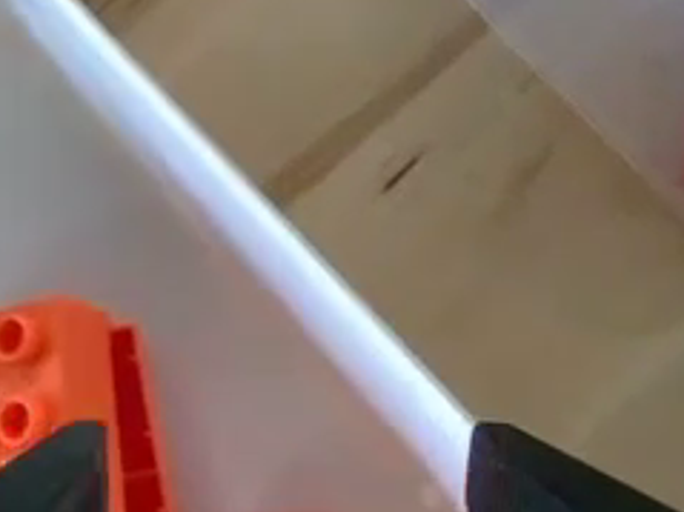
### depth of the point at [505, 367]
Its depth is about 22.2 cm.

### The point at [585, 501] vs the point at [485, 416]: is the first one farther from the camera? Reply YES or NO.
NO.

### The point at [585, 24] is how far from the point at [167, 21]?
Around 9.7 cm.

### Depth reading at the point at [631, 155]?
The depth is 23.2 cm.

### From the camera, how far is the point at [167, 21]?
Its depth is about 23.0 cm.

